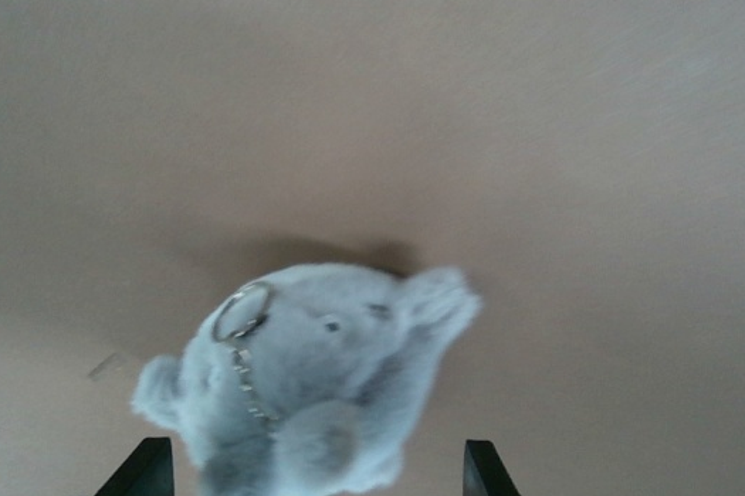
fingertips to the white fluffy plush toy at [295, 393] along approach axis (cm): 0.6
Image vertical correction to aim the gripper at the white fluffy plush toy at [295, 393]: up
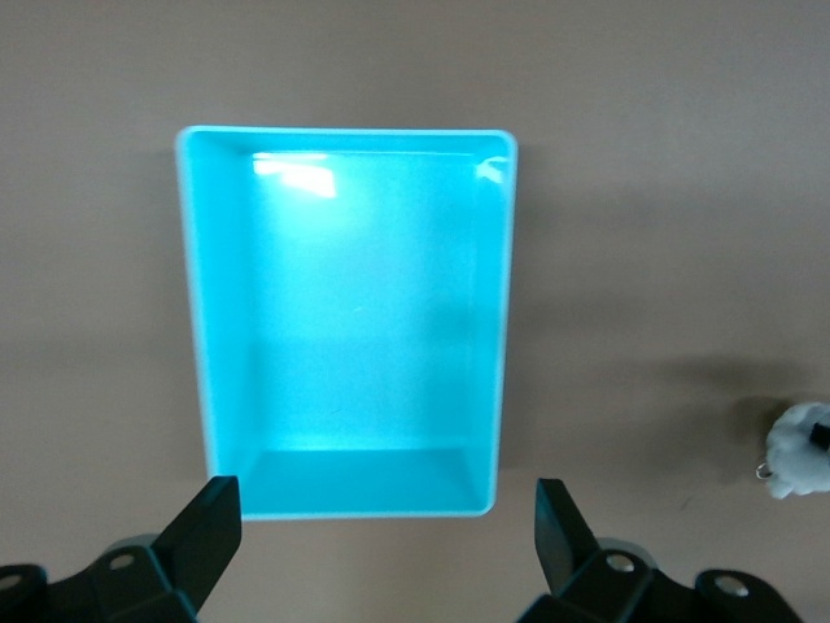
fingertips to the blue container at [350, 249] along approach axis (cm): 32.5
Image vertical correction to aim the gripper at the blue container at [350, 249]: up
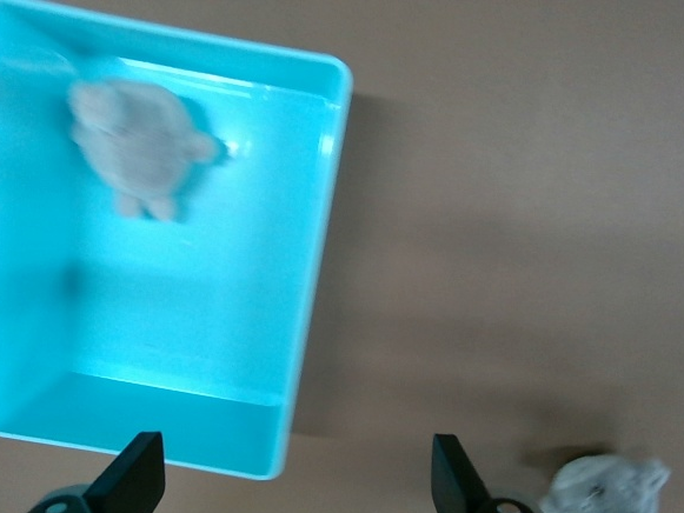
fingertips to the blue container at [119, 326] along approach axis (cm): 28.2
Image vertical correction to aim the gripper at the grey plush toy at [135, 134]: up
